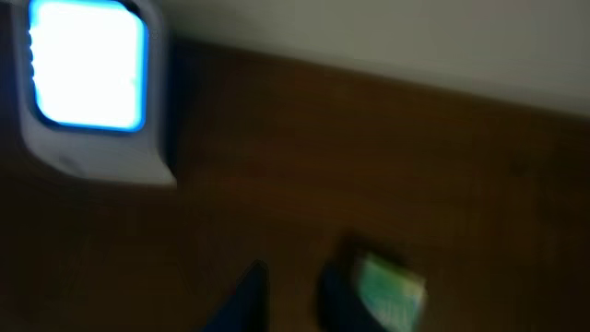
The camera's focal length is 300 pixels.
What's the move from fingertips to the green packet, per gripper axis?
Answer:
Approximately 8 cm to the right, 12 cm down and 11 cm forward.
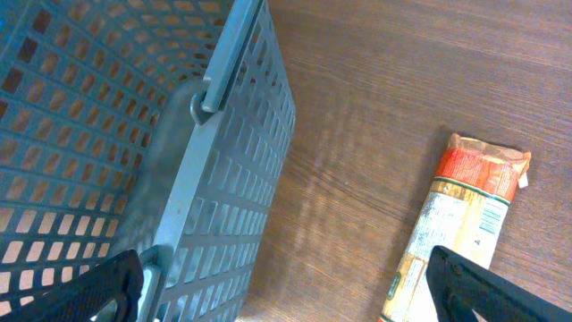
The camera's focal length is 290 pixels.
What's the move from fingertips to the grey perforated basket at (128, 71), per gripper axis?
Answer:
Approximately 22 cm to the left, 1 cm up and 34 cm forward.
